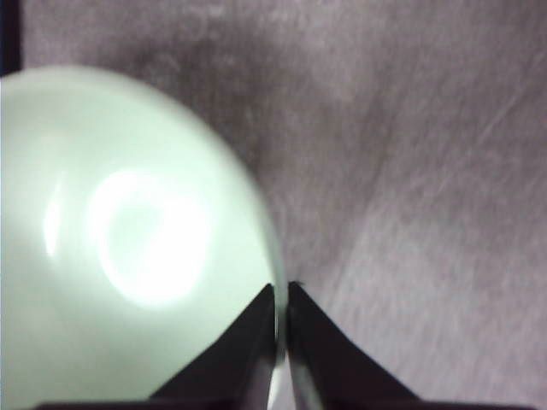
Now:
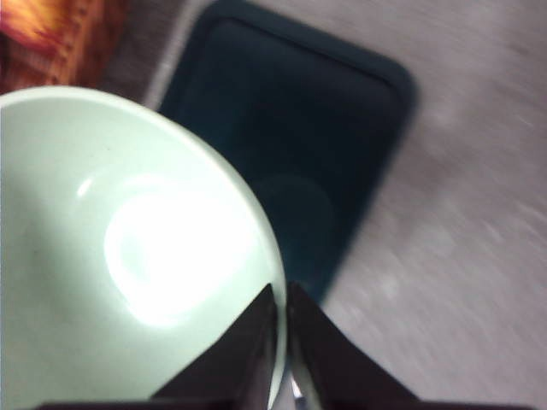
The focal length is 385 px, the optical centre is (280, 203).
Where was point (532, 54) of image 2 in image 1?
out of view
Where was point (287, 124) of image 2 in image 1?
out of view
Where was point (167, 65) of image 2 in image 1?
out of view
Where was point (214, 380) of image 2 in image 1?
on the gripper
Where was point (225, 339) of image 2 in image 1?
on the gripper
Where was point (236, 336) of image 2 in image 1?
on the gripper
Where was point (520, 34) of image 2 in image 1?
out of view
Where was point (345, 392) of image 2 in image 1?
on the gripper
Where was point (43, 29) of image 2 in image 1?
out of view
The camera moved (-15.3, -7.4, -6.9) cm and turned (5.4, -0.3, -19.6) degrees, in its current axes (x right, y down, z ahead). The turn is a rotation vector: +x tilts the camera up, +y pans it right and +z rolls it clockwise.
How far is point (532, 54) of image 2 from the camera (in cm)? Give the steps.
Match in image 1: out of view, so can't triangulate
Depth by eye ≈ 23.2 cm
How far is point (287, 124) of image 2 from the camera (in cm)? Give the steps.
Match in image 1: out of view, so can't triangulate
Depth by eye ≈ 25.6 cm
